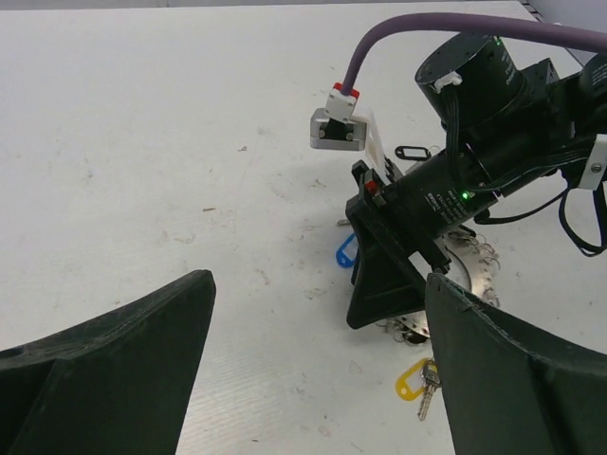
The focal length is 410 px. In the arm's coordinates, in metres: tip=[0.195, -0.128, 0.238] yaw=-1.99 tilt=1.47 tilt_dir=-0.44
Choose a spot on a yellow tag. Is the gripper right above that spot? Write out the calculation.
Yellow tag: at (409, 391)
Going straight down, the gripper lands at: (265, 401)
Error right in the image ~ 0.127 m
Error up in the image ~ 0.015 m
Image right, in the arm's axes = (cos(yaw), sin(yaw)) = (cos(-1.99), sin(-1.99)) = (-0.407, -0.913)
Image up, in the arm's axes = (-sin(yaw), cos(yaw)) = (0.913, -0.407)
Move = error right * image right + error up * image up = 0.127 * (-0.407, -0.913) + 0.015 * (0.913, -0.407) = (-0.038, -0.122) m
Target = tip + move = (0.195, -0.128) + (-0.038, -0.122) = (0.157, -0.250) m
Length of the move = sqrt((-0.038)**2 + (-0.122)**2) = 0.128 m
Lined up (within 0.02 m)? 0.128 >= 0.02, so no
